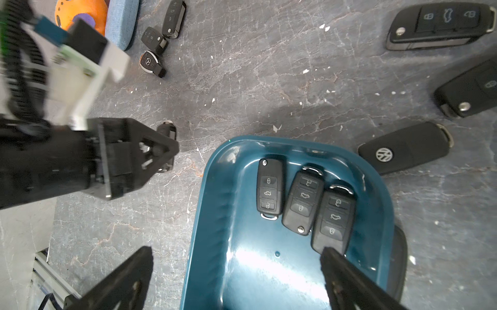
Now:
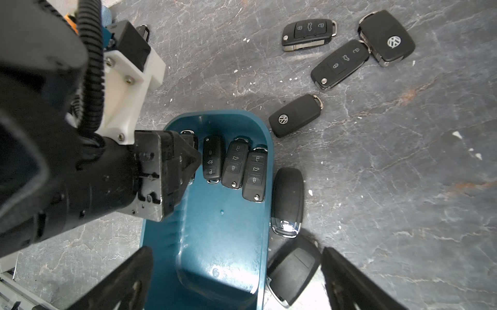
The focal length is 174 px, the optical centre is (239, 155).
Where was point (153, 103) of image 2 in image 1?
[190, 101]
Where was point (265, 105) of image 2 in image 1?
[349, 125]
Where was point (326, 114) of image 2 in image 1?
[452, 154]
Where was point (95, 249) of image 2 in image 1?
[124, 255]
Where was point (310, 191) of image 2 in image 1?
[412, 258]
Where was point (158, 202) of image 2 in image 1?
moved
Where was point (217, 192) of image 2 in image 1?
[275, 231]
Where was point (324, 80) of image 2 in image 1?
[464, 104]
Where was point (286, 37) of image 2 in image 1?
[401, 30]
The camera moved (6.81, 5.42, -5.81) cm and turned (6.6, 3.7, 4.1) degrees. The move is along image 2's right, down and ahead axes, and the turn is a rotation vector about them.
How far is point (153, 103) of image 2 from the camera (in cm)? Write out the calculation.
Match in image 1: (190, 101)
Lens distortion: small
With the camera's turn undone = (190, 101) rotated by (-6.6, -3.7, -4.1) degrees = (176, 125)
Disparity in x = 176 - 153 = 23 px
Pixels from centre = 176 - 239 = -63 px
Depth = (focal length * move right - pixels from centre * move ahead) / disparity = (174 * 6.81 - (-63) * (-5.81)) / 23 = (1184.94 - 366.03) / 23 = 818.91 / 23 = 35.6 cm
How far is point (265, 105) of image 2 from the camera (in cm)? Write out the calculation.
Match in image 1: (349, 125)
Lens distortion: small
With the camera's turn undone = (349, 125) rotated by (-6.6, -3.7, -4.1) degrees = (331, 139)
Disparity in x = 331 - 265 = 66 px
Pixels from centre = 331 - 239 = 92 px
Depth = (focal length * move right - pixels from centre * move ahead) / disparity = (174 * 6.81 - 92 * (-5.81)) / 66 = (1184.94 - (-534.52)) / 66 = 1719.46 / 66 = 26.1 cm
